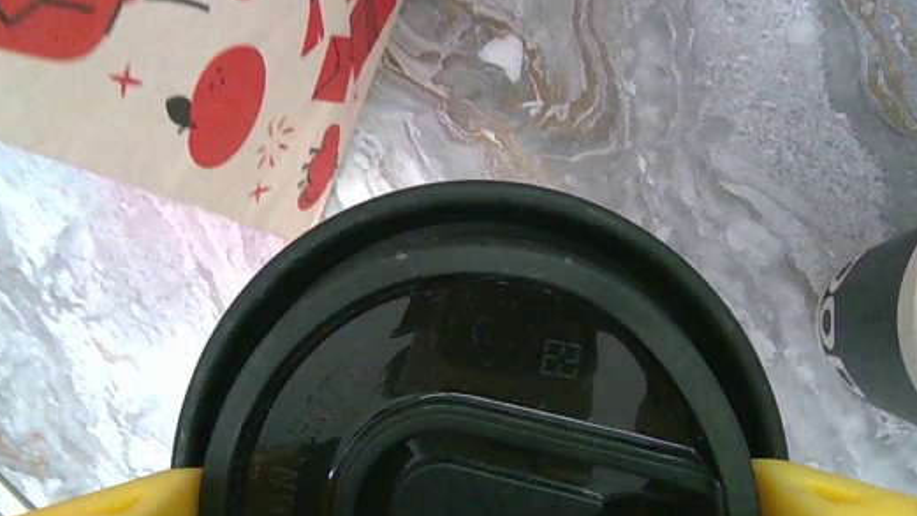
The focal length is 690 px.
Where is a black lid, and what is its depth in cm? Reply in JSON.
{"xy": [476, 451], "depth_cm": 8.5}
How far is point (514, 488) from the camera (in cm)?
8.3
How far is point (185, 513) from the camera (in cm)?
8.4
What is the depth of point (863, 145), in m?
0.284
